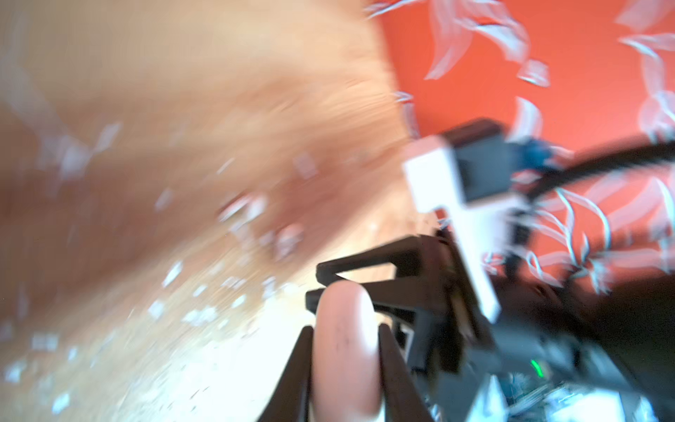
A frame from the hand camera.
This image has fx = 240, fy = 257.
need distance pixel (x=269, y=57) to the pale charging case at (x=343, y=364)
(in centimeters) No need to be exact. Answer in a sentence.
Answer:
The segment joining pixel (x=269, y=57) and the pale charging case at (x=343, y=364) has a length of 27 centimeters.
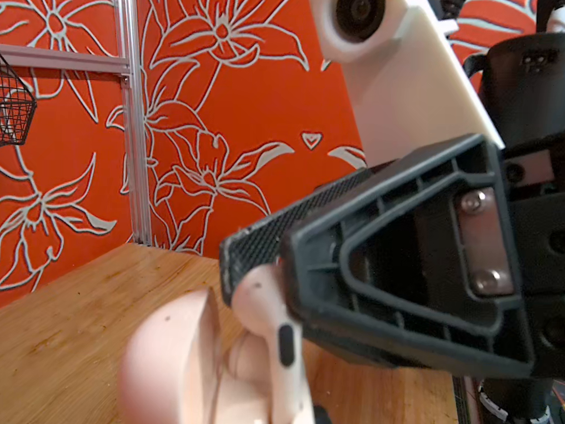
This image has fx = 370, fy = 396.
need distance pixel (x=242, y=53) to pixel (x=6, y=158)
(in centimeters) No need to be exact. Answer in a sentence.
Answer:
The segment joining pixel (x=242, y=53) and pixel (x=6, y=158) has a length of 49 centimeters.
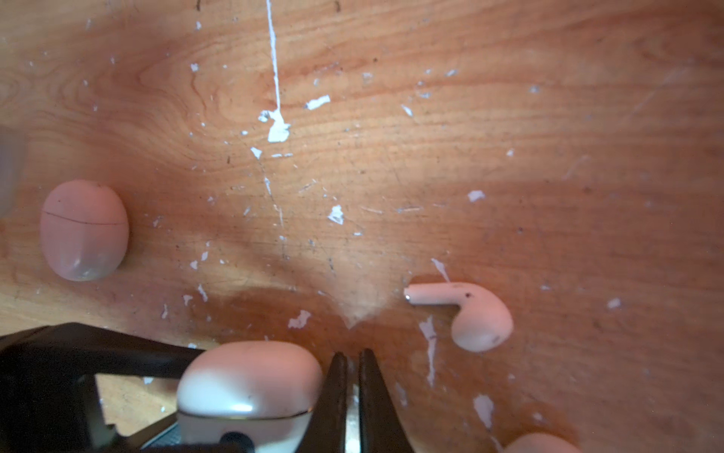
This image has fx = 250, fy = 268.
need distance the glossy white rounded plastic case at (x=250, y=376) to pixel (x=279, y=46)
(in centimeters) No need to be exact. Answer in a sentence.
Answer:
The segment joining the glossy white rounded plastic case at (x=250, y=376) and pixel (x=279, y=46) has a length of 12 centimeters.
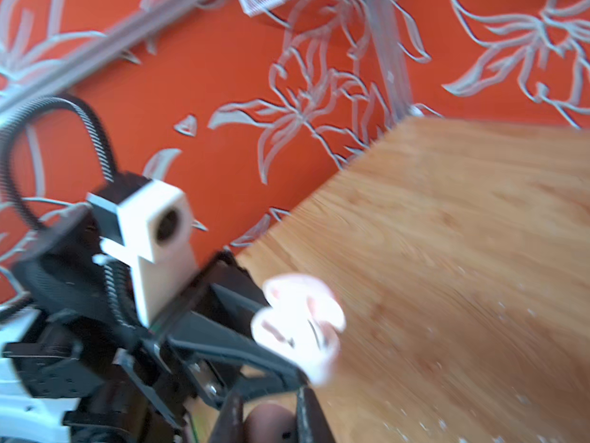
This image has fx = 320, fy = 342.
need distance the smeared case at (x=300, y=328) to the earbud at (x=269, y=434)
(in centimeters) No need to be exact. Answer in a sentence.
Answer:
The segment joining the smeared case at (x=300, y=328) and the earbud at (x=269, y=434) has a length of 8 centimeters.
